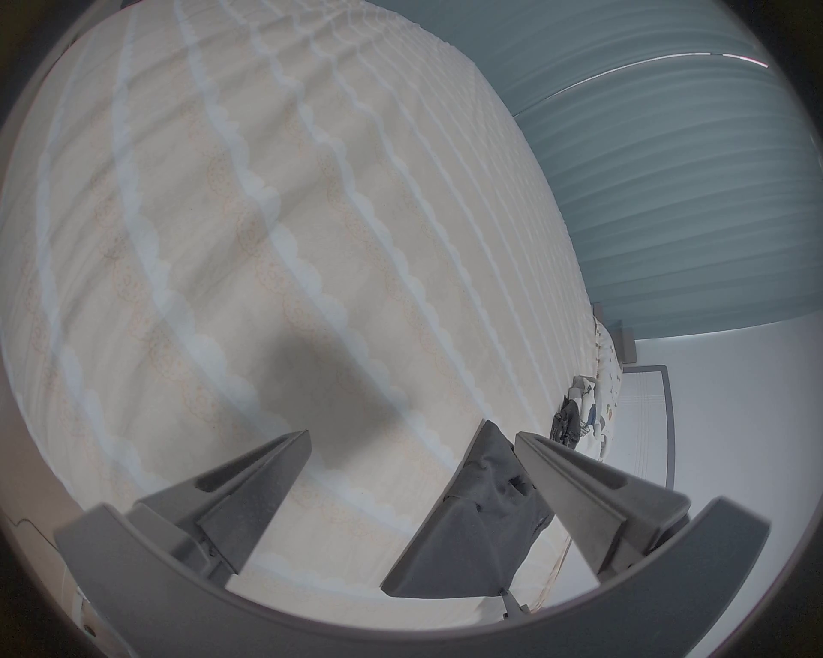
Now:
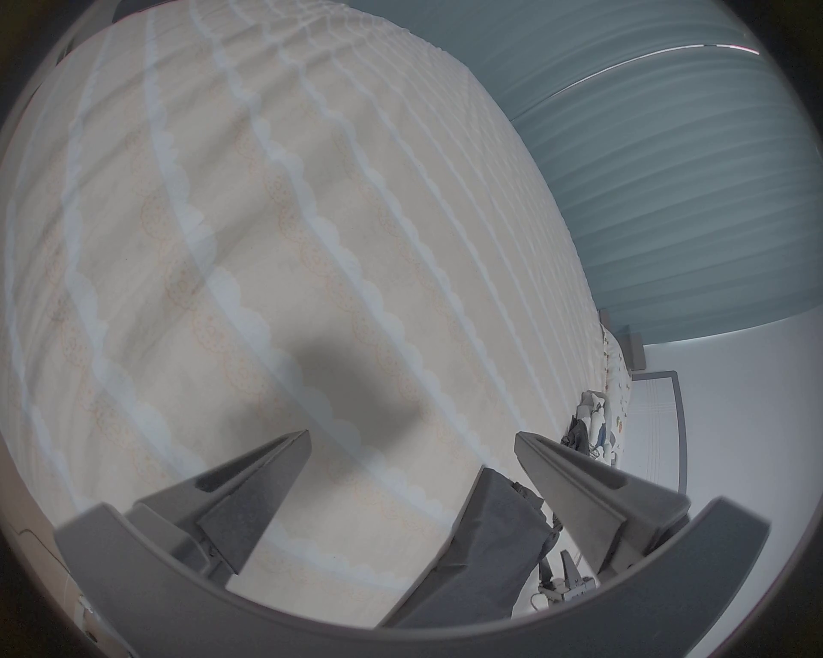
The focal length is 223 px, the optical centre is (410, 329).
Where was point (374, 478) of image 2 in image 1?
[399, 417]
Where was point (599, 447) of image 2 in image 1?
[590, 426]
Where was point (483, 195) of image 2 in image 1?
[488, 185]
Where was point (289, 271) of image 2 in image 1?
[337, 233]
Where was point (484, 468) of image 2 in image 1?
[485, 421]
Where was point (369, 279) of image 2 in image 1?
[398, 247]
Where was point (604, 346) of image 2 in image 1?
[596, 337]
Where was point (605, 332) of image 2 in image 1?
[597, 324]
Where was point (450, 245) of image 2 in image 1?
[460, 227]
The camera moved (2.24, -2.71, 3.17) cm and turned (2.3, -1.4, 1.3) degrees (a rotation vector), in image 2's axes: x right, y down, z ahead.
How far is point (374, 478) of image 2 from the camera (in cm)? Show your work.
In image 1: (399, 417)
Lens distortion: too large to triangulate
Estimated depth ≈ 13.7 cm
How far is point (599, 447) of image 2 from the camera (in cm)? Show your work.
In image 1: (590, 426)
Lens distortion: too large to triangulate
Estimated depth ≈ 37.0 cm
